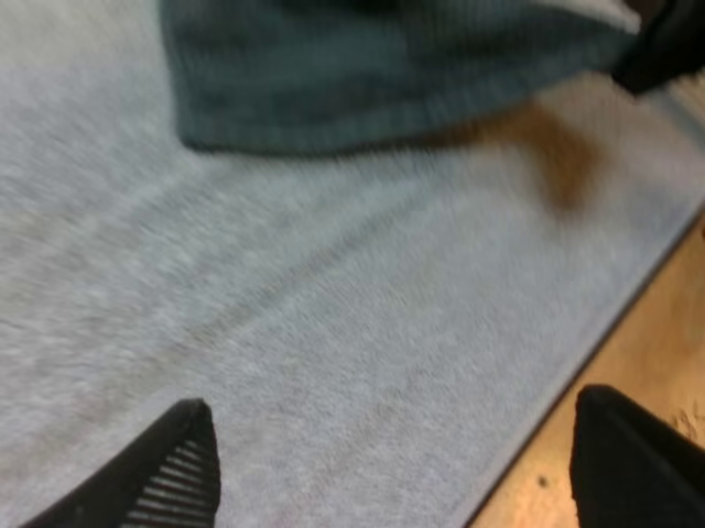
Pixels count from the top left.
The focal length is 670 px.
1. Quick one: depth of the wooden table at 651,363? Say it as you would aloud.
Sixteen inches
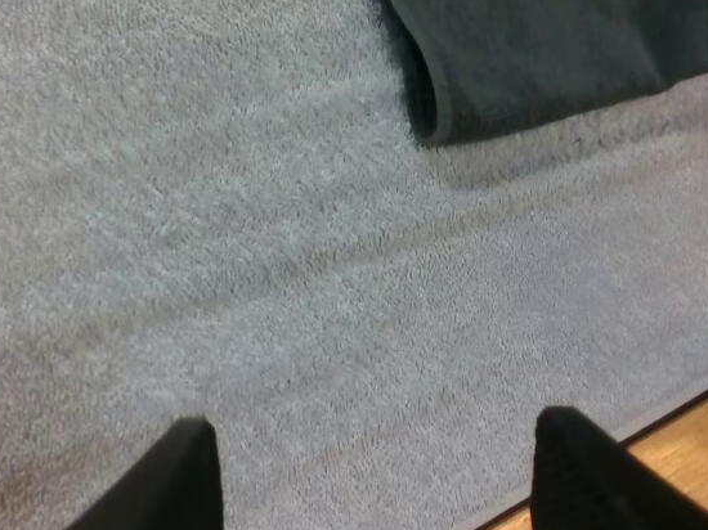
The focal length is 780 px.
2. Quick one: depth of the wooden table strip at 682,456? Say it as you would aloud.
Seventeen inches
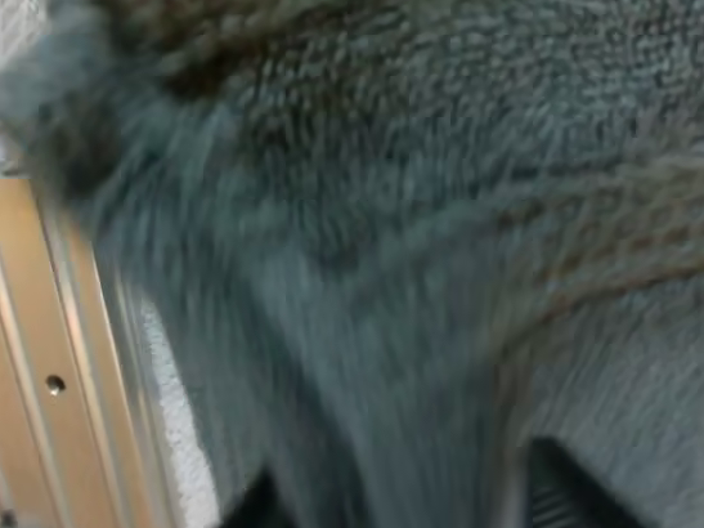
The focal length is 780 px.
3. Quick one: depth of the towel at 471,209? Say it as you would aloud.
Five inches
